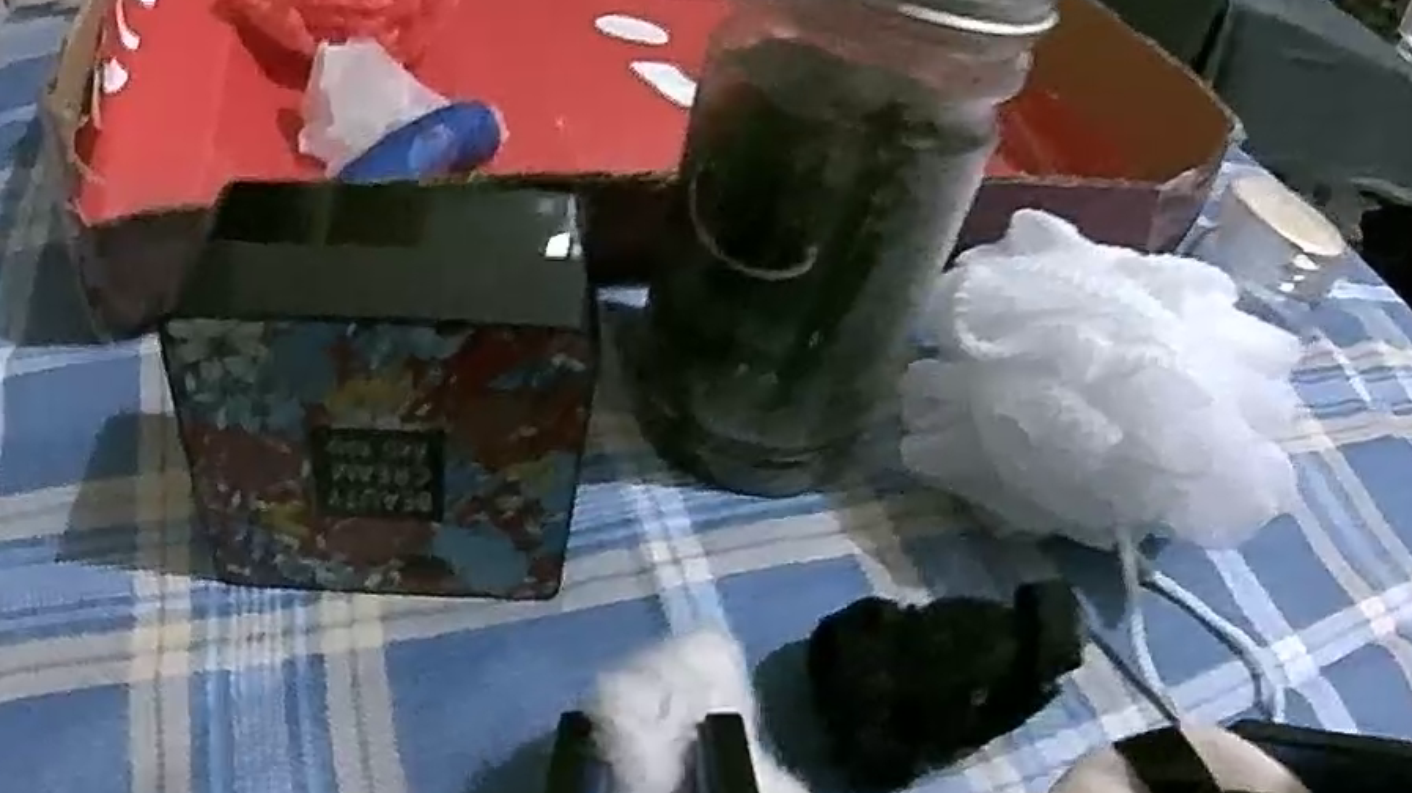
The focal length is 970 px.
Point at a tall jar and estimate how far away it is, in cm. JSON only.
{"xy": [885, 7], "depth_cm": 13.0}
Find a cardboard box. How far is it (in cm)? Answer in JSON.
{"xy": [378, 362], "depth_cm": 13.9}
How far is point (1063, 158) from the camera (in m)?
0.34
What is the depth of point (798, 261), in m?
0.17
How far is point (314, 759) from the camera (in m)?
0.15
